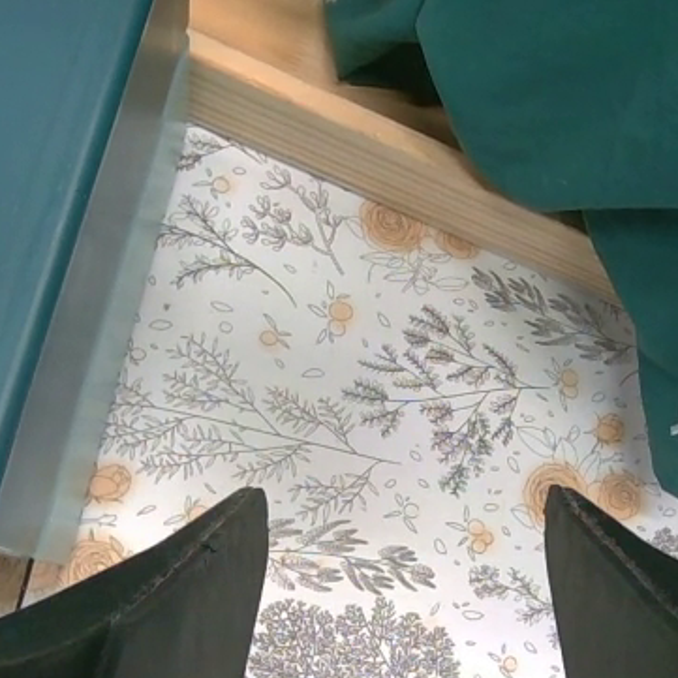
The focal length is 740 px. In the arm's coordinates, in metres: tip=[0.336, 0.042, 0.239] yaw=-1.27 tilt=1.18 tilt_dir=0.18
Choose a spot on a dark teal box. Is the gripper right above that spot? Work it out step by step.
Dark teal box: pixel (0, 92)
Where the gripper would land: (275, 576)
Gap right in the picture ≈ -0.106 m
Gap up in the picture ≈ 0.123 m
Picture right, in the arm's axes = (cos(yaw), sin(yaw)) = (cos(-1.27), sin(-1.27)) = (0.296, -0.955)
Picture up, in the arm's axes = (-sin(yaw), cos(yaw)) = (0.955, 0.296)
Move = gap right × picture right + gap up × picture up = -0.106 × (0.296, -0.955) + 0.123 × (0.955, 0.296) = (0.086, 0.138) m
New position = tip + move = (0.336, 0.042) + (0.086, 0.138) = (0.422, 0.180) m
Distance to move = √(0.086² + 0.138²) = 0.163 m
Lined up (within 0.02 m)? 0.163 ≥ 0.02, so no
